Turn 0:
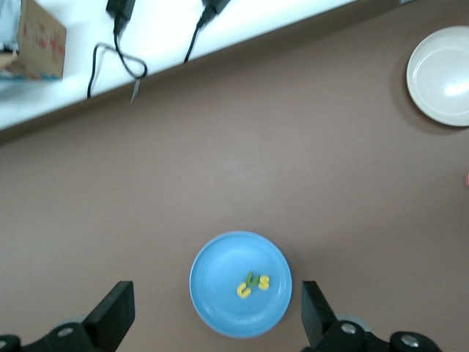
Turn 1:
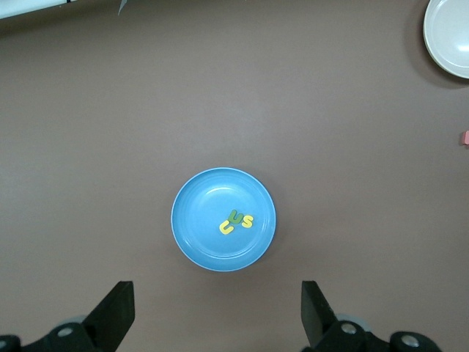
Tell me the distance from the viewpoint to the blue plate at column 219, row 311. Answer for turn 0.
Around 556 mm.
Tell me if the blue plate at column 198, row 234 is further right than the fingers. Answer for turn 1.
No.
